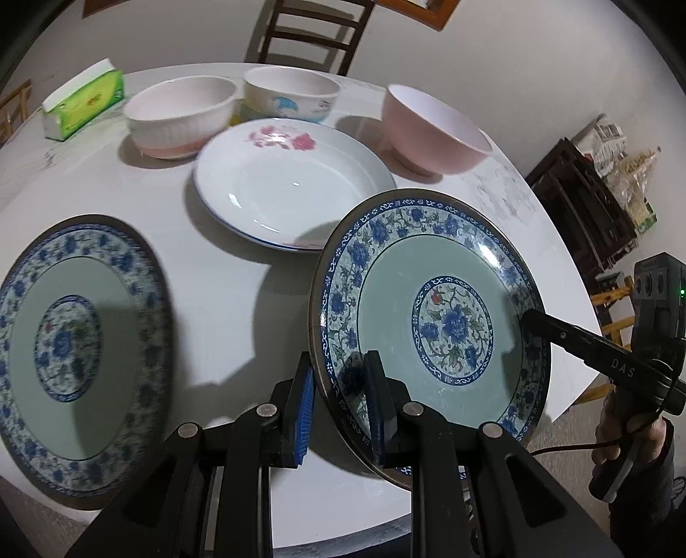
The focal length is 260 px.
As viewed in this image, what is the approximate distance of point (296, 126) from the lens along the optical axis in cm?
23.3

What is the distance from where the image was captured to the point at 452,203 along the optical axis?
7.10 inches

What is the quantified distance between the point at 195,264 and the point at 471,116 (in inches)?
64.29

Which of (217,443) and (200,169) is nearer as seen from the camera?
(217,443)

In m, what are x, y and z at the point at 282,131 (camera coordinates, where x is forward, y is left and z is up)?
(0.231, 0.061, 0.164)

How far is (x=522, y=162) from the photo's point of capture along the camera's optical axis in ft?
4.951

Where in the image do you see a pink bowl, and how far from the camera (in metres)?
(433, 128), 0.215 metres

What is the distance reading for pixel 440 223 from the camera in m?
0.178

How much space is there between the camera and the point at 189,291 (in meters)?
0.151

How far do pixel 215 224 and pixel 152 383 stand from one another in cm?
12.4

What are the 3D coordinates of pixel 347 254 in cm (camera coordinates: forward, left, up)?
(13.9, -0.3, 2.0)

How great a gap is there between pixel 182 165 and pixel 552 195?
221.5 cm

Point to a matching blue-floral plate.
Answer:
(72, 348)

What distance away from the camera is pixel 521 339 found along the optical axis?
6.91 inches

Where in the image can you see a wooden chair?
[312,34]

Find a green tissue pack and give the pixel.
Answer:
(86, 102)

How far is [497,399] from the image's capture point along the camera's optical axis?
0.150 meters

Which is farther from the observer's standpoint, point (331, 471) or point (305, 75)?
point (305, 75)

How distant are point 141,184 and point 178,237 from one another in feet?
0.275

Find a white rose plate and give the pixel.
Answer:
[291, 189]

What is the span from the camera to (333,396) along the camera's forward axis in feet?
0.351

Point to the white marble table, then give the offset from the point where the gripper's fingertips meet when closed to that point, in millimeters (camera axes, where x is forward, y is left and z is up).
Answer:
(231,283), offset (34, 73, 41)

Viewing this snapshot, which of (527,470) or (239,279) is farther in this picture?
(239,279)
